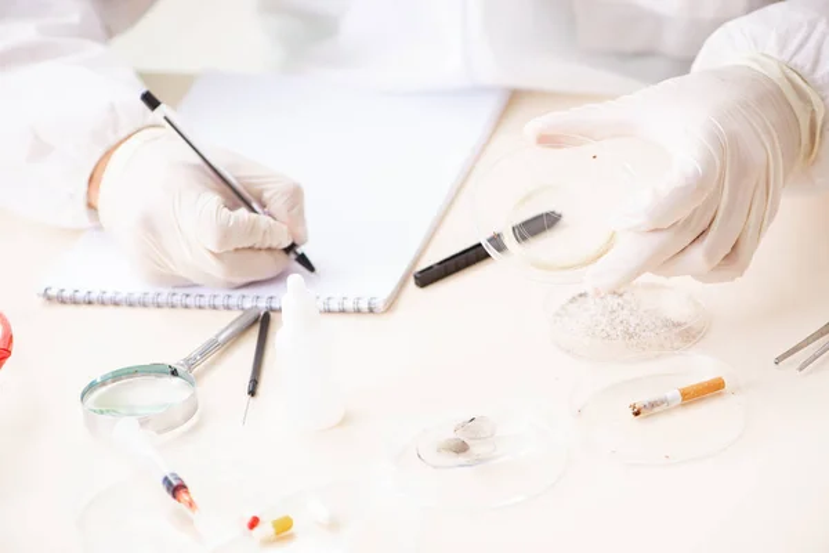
Out of the spiral notebook at (337, 173) and the magnifying glass at (155, 387), the one further from the camera is the spiral notebook.
The black ballpoint pen at (223, 174) lies at roughly 0.997 metres from the camera.
The scene depth at the petri dish lid at (478, 459) is 0.865 metres.
The white latex glove at (708, 167) appears at a camera distance of 0.890 metres.
Relative to point (826, 436), point (259, 285) is further back by 0.148 metres.
Seen from the camera, point (303, 79) lies at a depth of 1.212 metres.
